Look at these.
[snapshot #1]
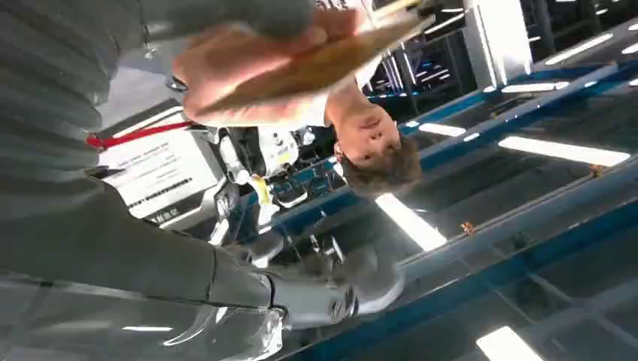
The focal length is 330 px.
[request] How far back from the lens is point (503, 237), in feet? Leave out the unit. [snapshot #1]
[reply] 7.4
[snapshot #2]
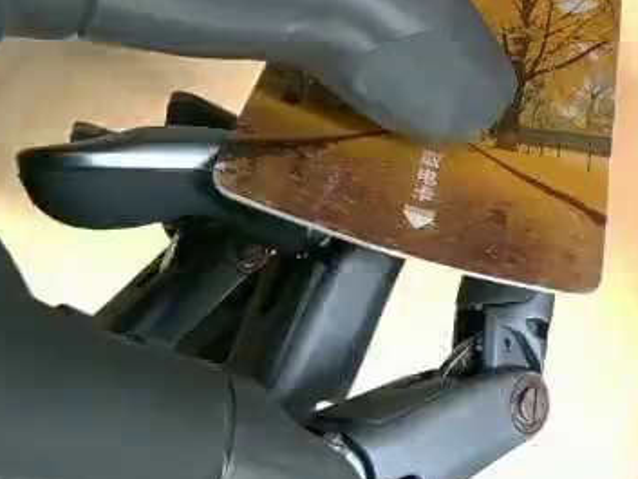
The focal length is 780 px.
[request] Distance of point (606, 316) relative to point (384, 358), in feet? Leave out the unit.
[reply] 0.3
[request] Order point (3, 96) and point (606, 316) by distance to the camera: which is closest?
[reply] point (3, 96)
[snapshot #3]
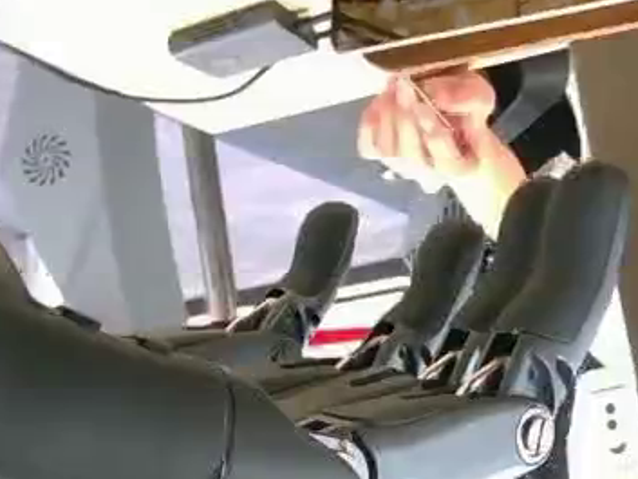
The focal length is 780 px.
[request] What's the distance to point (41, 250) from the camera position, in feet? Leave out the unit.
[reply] 4.6
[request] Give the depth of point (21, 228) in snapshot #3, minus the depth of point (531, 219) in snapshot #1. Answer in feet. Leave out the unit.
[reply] -2.8
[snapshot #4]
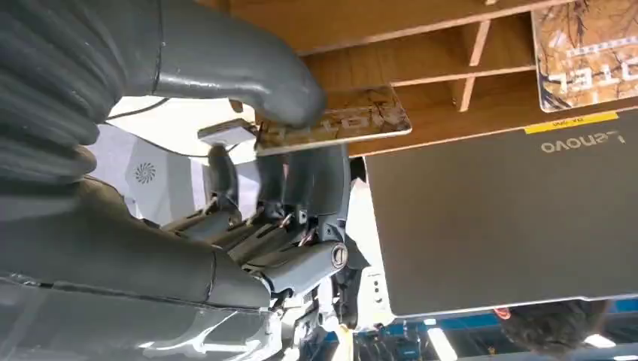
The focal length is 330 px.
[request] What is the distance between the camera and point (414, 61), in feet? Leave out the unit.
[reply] 0.5
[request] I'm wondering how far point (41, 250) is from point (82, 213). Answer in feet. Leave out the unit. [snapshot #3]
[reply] 0.3
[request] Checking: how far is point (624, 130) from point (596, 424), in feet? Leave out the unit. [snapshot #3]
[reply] 5.6
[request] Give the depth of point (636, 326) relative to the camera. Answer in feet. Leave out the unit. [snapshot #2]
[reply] 0.9
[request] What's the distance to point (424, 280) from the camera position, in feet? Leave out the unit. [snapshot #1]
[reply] 7.7
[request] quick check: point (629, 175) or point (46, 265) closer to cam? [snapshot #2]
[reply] point (46, 265)
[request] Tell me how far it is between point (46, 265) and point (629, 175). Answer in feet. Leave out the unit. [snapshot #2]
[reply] 0.6
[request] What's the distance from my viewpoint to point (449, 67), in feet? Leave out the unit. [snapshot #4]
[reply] 0.5
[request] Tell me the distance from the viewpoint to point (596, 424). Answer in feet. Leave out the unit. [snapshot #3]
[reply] 5.9
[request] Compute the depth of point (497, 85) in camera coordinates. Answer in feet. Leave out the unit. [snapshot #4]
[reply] 0.5
